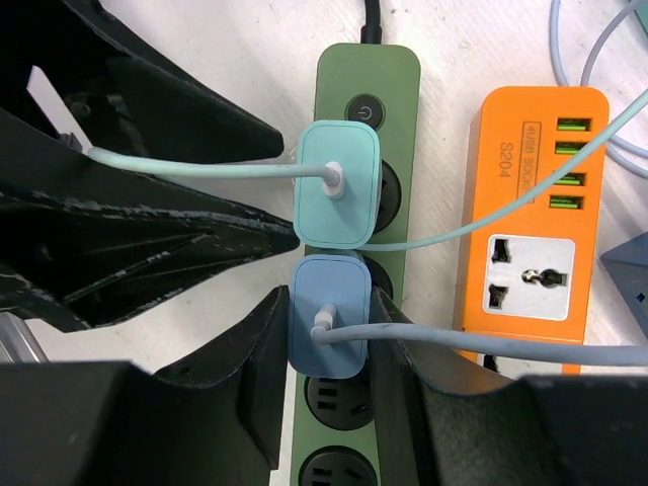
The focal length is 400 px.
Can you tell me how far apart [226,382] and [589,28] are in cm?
21.7

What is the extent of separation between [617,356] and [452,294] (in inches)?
5.70

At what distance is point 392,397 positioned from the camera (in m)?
0.09

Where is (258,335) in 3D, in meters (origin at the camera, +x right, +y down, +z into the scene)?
(-0.018, 0.021, 0.098)

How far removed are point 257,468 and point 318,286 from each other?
0.06m

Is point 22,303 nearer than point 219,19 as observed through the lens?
Yes

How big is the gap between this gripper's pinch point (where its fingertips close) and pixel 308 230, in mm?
30

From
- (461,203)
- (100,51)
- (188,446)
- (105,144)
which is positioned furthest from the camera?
(461,203)

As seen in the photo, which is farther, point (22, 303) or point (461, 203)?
point (461, 203)

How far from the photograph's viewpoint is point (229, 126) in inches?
6.33

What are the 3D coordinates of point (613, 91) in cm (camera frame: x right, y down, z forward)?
(12.9, -7.2, 18.0)

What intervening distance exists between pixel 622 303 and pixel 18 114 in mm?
250

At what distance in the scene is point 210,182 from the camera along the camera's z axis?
22.3 cm

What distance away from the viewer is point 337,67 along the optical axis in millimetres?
175

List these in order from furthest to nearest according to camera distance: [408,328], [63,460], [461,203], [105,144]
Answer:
[461,203] → [105,144] → [408,328] → [63,460]

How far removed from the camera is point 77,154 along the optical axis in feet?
0.32

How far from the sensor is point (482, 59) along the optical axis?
191 millimetres

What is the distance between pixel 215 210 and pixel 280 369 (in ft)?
0.17

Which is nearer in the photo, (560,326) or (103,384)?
(103,384)

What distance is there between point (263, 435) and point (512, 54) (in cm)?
19.5

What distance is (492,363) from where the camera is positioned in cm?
16.9

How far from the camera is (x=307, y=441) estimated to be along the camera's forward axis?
18.1 centimetres

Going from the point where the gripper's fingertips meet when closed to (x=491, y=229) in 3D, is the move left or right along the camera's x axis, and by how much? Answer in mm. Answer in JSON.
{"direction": "right", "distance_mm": 68}

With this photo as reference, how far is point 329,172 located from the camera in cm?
11.6

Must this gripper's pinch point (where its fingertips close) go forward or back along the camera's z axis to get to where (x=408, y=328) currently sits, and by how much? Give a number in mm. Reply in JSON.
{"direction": "back", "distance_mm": 54}

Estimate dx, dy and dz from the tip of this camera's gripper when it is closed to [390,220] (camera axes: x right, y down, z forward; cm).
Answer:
(2.6, -3.0, 2.1)

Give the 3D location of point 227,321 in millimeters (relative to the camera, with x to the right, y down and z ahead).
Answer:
(-59, 41, 225)
